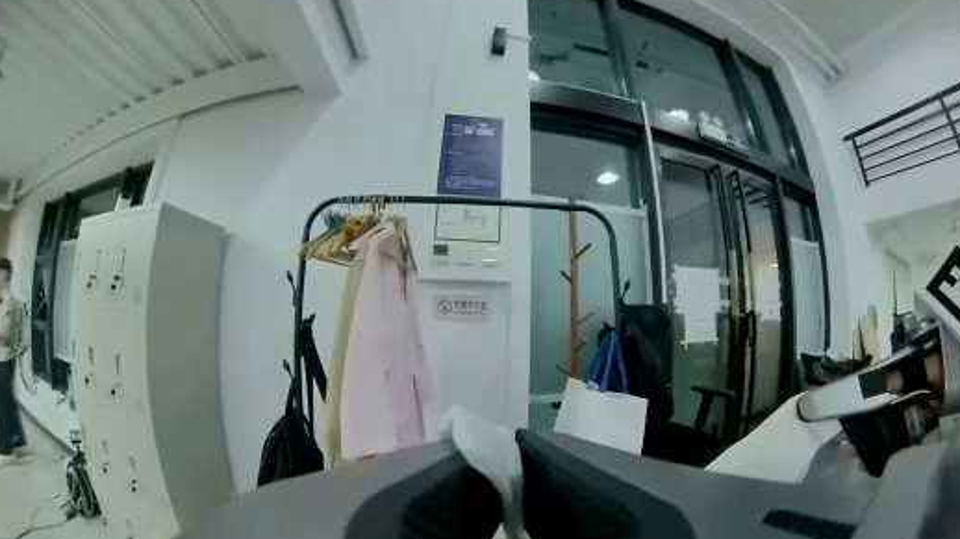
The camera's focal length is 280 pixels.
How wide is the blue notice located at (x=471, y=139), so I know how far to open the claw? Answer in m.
0.288
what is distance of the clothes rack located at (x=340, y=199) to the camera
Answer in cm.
81.0
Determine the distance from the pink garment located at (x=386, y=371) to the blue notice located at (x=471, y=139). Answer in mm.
1171
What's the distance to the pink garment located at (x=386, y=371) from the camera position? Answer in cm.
58.1
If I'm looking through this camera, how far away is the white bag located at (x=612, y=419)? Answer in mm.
716
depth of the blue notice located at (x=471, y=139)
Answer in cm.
127.3
